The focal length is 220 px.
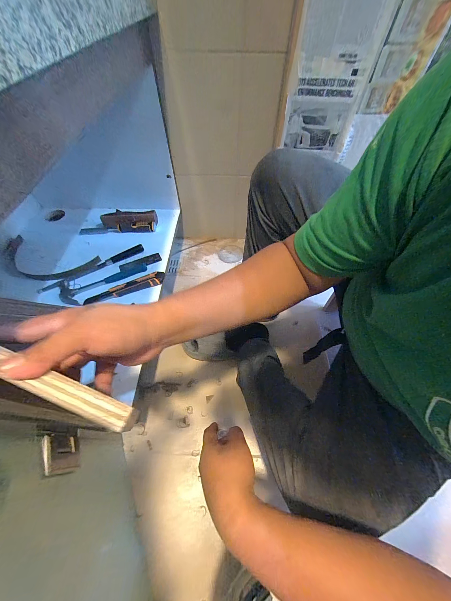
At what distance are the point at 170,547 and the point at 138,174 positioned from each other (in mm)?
1126

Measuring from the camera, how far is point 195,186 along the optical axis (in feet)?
2.77

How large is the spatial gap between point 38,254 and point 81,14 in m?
0.79

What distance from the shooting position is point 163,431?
0.60 metres

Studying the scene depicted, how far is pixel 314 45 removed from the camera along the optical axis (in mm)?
454

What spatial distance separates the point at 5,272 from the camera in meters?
0.71

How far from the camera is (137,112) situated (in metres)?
0.64

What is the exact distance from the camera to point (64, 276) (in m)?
0.69

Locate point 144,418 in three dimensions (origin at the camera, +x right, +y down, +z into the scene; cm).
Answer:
(-22.7, 33.0, 61.6)

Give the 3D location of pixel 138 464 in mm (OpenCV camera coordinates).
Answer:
(-220, 415, 560)

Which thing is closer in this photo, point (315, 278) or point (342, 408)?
point (315, 278)

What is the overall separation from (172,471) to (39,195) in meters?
1.07

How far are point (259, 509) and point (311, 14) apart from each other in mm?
787

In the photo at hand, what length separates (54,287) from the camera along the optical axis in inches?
26.60

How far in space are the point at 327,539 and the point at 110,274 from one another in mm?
740

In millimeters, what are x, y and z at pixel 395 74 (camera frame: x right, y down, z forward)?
(364, -483, 471)

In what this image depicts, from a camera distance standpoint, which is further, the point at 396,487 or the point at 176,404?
the point at 176,404

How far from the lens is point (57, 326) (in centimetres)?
20.0

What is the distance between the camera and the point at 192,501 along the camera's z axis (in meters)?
0.52

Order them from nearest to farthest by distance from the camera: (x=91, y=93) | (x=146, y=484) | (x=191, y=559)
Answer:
(x=191, y=559) → (x=146, y=484) → (x=91, y=93)

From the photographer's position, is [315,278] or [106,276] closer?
[315,278]

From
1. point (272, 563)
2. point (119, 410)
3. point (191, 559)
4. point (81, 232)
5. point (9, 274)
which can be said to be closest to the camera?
point (119, 410)

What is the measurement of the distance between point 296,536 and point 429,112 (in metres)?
0.39
